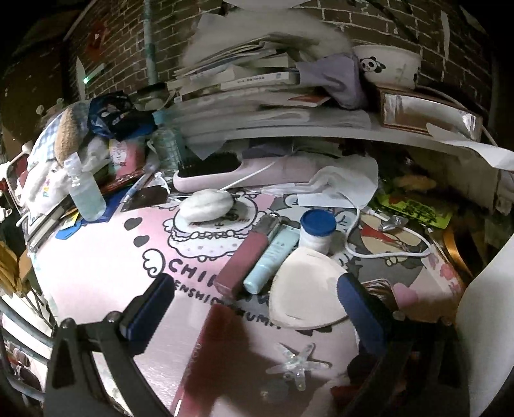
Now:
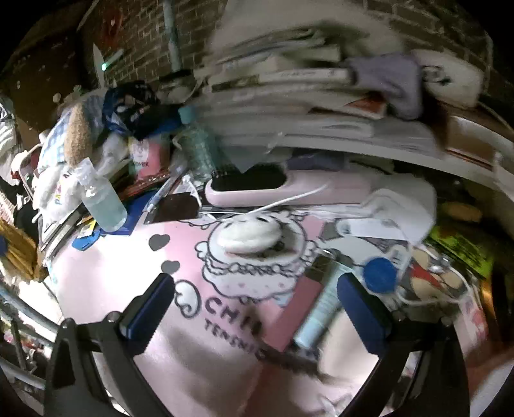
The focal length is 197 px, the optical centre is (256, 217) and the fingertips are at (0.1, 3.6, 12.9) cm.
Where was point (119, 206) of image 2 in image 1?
[100, 198]
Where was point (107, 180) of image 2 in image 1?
[91, 174]
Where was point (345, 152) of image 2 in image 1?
[289, 138]
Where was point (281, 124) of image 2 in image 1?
[236, 121]
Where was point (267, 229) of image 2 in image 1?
[220, 197]
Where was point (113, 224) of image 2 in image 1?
[94, 213]
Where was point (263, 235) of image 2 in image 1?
[217, 202]
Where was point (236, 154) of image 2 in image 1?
[200, 148]
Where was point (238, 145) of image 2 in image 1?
[201, 141]
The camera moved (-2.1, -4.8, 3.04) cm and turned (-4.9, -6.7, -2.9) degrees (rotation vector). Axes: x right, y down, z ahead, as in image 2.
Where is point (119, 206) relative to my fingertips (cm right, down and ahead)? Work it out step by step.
Match in image 1: (100, 198)
Lens distortion: too large to triangulate
Depth ~ 22.4 cm
Right of the camera ~ -18.9 cm
Down from the camera ~ -1.5 cm
Offset = (right, down, depth) - fingertips = (-18.9, -1.5, 22.4) - (0.1, 3.6, 12.9) = (-19.0, -5.1, 9.5) cm
Between the fingers? no
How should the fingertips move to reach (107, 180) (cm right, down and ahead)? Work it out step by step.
Match in image 1: (91, 174)
Lens distortion: too large to triangulate
Depth ~ 20.1 cm
Right of the camera ~ -19.7 cm
Down from the camera ~ -4.8 cm
Offset = (right, down, depth) - fingertips = (-19.7, -4.8, 20.1) - (0.1, 3.6, 12.9) = (-19.8, -8.4, 7.2) cm
Between the fingers? no
